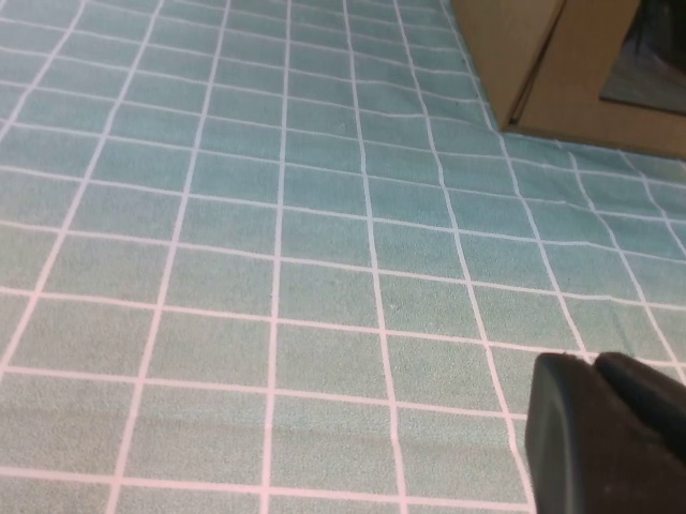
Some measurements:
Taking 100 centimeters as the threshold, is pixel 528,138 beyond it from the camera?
no
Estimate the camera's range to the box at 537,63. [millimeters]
407 millimeters
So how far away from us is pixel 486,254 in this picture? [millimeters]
339 millimeters
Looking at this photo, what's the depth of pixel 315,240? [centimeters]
32.0 centimeters
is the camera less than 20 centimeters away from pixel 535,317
no
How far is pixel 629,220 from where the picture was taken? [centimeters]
39.1 centimeters
